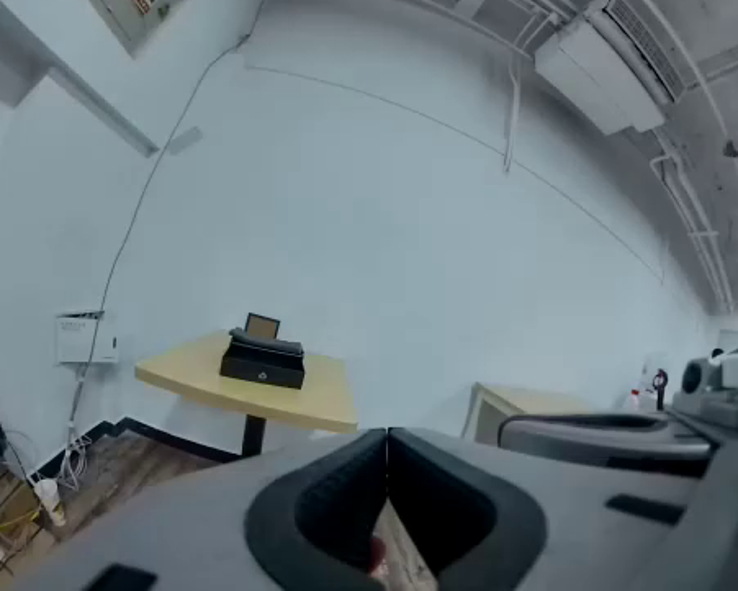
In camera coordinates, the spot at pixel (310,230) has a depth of 110.9 centimetres.
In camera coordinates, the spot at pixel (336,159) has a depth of 111.8 centimetres.
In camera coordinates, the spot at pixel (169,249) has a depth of 99.6 centimetres.
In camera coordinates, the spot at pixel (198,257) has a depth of 102.5 centimetres.
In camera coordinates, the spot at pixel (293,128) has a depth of 107.9 centimetres.
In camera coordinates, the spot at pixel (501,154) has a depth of 127.2 centimetres.
